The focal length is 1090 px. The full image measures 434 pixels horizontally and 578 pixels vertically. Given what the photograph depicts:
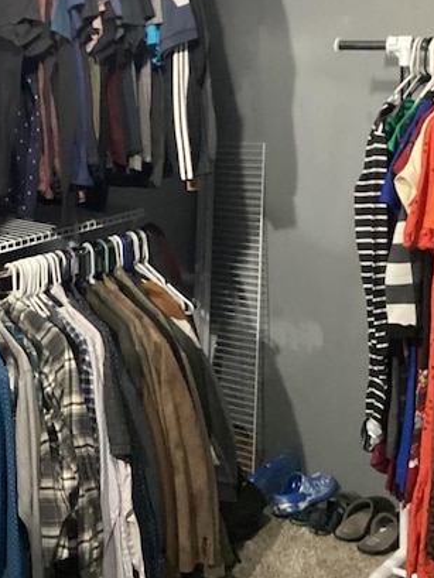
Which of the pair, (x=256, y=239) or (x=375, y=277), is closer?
(x=375, y=277)

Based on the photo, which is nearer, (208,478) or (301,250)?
(208,478)

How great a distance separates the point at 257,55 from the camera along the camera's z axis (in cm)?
343

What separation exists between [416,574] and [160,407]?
750mm

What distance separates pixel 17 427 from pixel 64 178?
0.60 m

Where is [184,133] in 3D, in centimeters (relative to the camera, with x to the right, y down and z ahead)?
(-8, -41, 286)

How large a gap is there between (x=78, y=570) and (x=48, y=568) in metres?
0.10

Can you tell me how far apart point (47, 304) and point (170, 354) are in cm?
34

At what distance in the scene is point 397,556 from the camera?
304 centimetres

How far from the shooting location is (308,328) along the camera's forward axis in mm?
3522

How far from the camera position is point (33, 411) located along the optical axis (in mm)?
2602

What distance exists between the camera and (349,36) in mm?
3214

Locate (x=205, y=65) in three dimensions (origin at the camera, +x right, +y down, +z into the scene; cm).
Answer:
(-3, -60, 290)

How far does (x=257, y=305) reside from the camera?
3.58 metres

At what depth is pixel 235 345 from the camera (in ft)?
12.0

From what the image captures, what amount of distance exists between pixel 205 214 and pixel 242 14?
665mm

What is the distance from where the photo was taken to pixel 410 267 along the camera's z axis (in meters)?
2.63

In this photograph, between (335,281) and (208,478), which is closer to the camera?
(208,478)

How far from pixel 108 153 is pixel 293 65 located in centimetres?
87

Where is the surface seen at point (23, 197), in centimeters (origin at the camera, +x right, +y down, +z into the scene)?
(-47, -22, 264)

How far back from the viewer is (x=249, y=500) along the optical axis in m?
3.34
